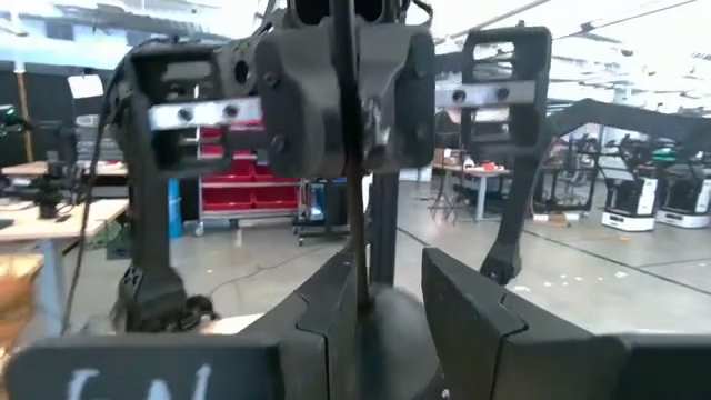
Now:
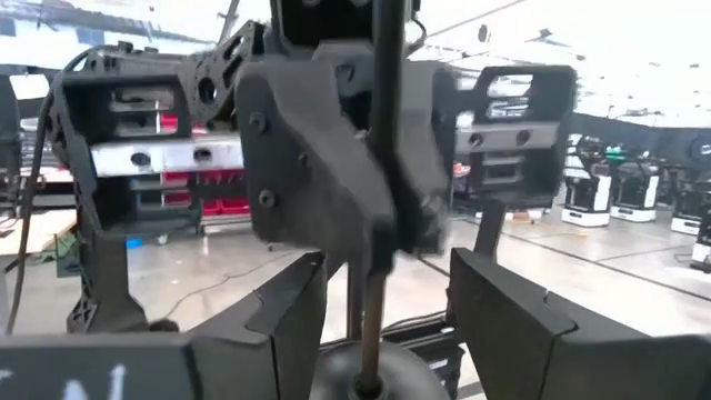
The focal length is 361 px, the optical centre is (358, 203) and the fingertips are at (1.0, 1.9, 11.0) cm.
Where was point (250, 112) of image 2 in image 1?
[264, 72]
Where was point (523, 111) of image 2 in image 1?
[509, 75]
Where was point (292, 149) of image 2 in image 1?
[295, 100]
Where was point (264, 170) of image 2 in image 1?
[276, 119]
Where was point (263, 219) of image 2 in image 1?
[277, 160]
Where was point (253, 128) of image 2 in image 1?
[267, 85]
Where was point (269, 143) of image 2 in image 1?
[279, 97]
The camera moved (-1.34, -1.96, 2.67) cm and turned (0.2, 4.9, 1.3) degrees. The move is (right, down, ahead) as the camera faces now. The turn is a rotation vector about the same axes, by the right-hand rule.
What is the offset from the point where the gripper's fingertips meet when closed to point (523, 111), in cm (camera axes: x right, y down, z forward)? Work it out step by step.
Match in image 1: (509, 75)
Lens distortion: small
Corrected for the turn = (509, 75) rotated by (-0.2, -4.9, -1.3) degrees = (471, 77)
Shift in x = 471 - 523 = -52 px
Pixels from centre = 471 - 358 = 113 px
Depth = (focal length * move right - pixels from centre * move ahead) / shift = (361 * (-1.34) - 113 * 2.67) / (-52) = (-483.74 - 301.71) / (-52) = -785.45 / (-52) = 15.1 cm
Right of the camera = (x - centre x) * depth / focal length = (523 - 358) * 15.1 / 361 = 6.9 cm
Down from the camera = (y - centre y) * depth / focal length = (111 - 203) * 15.1 / 361 = -3.8 cm
From the fingertips = (right, down, depth) - fingertips = (6.9, -3.8, 15.1) - (1.0, 1.9, 11.0) = (5.9, -5.7, 4.1) cm
Between the fingers? no
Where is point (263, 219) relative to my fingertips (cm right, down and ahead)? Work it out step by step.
Match in image 1: (277, 160)
Lens distortion: small
Corrected for the turn = (277, 160) rotated by (-0.2, -4.9, -1.3) degrees = (243, 163)
Shift in y = 163 - 219 = -56 px
Pixels from centre = 163 - 203 = -40 px
Depth = (focal length * move down - pixels from centre * move ahead) / shift = (361 * (-1.96) - (-40) * 2.67) / (-56) = (-707.56 - (-106.8)) / (-56) = -600.76 / (-56) = 10.7 cm
Right of the camera = (x - centre x) * depth / focal length = (263 - 358) * 10.7 / 361 = -2.8 cm
Down from the camera = (y - centre y) * depth / focal length = (219 - 203) * 10.7 / 361 = 0.5 cm
From the fingertips = (right, down, depth) - fingertips = (-2.8, 0.5, 10.7) - (1.0, 1.9, 11.0) = (-3.8, -1.4, -0.3) cm
Between the fingers? maybe
